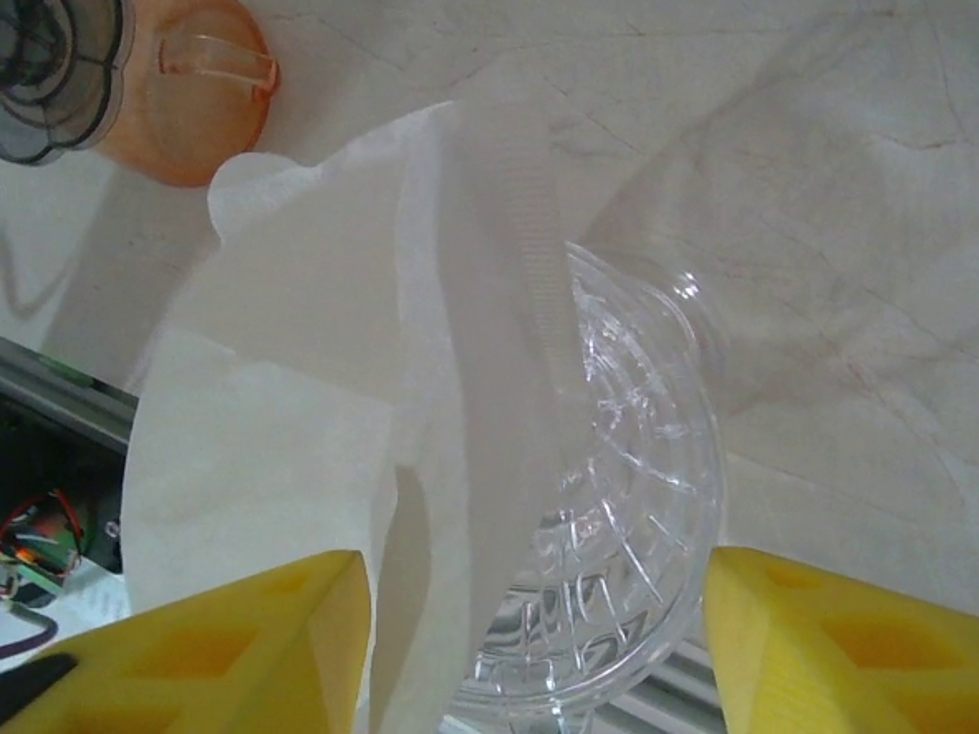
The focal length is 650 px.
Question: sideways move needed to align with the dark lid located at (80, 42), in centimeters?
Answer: left 17.5 cm

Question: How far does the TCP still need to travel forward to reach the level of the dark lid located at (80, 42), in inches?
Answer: 8.2 in

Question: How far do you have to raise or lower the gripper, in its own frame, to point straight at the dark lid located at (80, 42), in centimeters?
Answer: up 6.5 cm

